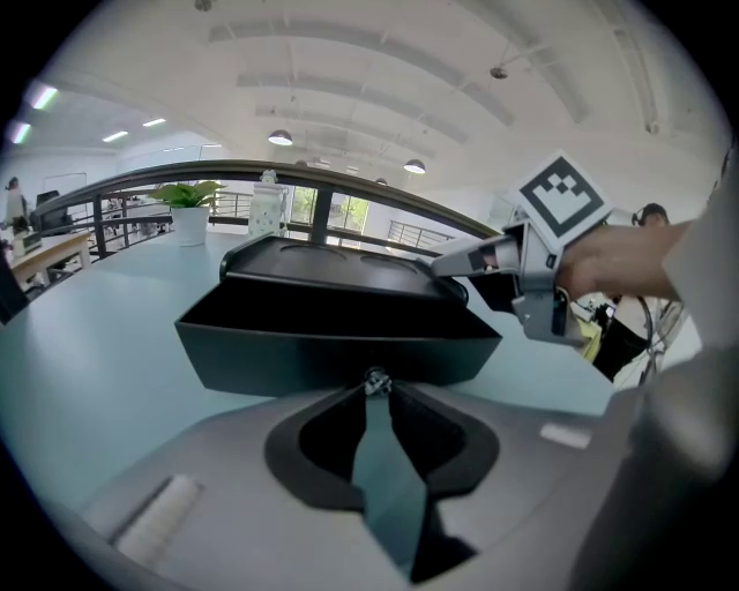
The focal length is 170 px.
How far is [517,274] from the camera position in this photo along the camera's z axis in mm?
132

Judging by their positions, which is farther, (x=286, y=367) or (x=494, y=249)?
(x=494, y=249)

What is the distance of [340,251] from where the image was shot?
0.777 ft

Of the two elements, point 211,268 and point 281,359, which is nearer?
point 281,359

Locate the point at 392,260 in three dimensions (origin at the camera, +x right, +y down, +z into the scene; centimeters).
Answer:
(2.9, -5.1, 25.9)

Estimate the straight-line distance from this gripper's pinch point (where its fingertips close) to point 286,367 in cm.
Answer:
6.9

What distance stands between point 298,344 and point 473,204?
4.901 meters

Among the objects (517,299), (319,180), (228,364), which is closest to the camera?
(228,364)

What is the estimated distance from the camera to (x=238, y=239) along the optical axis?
445 mm

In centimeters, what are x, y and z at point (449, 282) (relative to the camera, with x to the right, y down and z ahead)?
(9.3, -1.5, 20.0)

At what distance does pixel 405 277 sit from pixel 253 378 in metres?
0.175

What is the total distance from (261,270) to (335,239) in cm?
68.8

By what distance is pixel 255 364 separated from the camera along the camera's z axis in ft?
0.348

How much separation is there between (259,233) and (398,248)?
24.30 inches

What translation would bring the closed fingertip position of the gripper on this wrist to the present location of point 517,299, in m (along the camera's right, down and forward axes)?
(0.130, -0.048, 0.028)

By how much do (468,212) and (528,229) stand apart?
4.800 metres

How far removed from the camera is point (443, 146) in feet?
12.074

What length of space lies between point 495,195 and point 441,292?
15.402ft

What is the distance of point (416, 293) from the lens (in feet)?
0.530

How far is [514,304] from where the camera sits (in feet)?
0.461

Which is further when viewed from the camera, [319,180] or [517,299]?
[319,180]

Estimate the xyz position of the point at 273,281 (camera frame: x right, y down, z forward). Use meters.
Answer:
(-0.082, -0.011, 0.131)

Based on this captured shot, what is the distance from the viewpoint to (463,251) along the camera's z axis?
0.167 m

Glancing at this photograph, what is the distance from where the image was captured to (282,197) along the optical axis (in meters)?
0.376

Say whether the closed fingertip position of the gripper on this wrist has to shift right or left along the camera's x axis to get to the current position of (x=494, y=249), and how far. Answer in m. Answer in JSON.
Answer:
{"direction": "right", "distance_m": 0.108}

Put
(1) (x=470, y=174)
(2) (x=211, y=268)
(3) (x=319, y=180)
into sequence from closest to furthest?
1. (2) (x=211, y=268)
2. (3) (x=319, y=180)
3. (1) (x=470, y=174)
